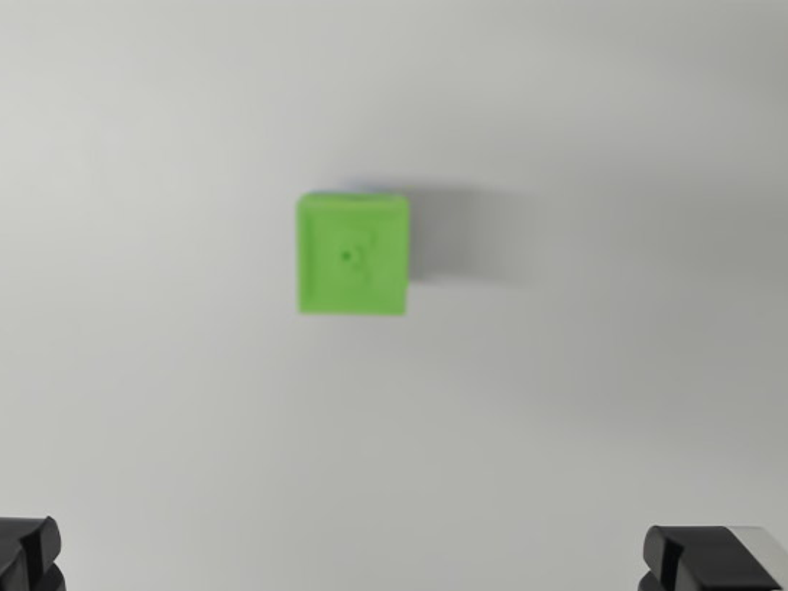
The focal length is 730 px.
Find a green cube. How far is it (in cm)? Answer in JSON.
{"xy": [353, 237], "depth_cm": 35.4}
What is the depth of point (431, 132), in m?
0.44
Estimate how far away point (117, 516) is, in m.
0.51
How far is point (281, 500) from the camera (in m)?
0.51
